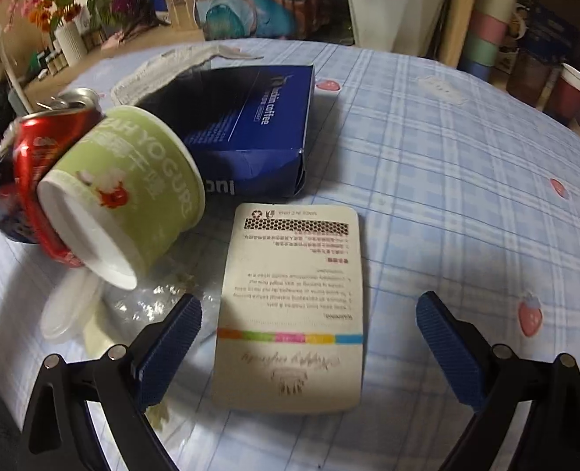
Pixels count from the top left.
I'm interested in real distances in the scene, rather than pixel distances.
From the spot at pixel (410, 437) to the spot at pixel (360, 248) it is 10.7cm.
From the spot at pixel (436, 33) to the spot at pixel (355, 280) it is 42.6cm.
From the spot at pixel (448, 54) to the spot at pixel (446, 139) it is 19.5cm.
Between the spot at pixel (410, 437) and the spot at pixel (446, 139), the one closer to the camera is the spot at pixel (410, 437).
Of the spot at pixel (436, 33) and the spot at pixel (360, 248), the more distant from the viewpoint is the spot at pixel (436, 33).
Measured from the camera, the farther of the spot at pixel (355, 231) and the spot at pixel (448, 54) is the spot at pixel (448, 54).
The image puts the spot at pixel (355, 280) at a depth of 13.3cm.
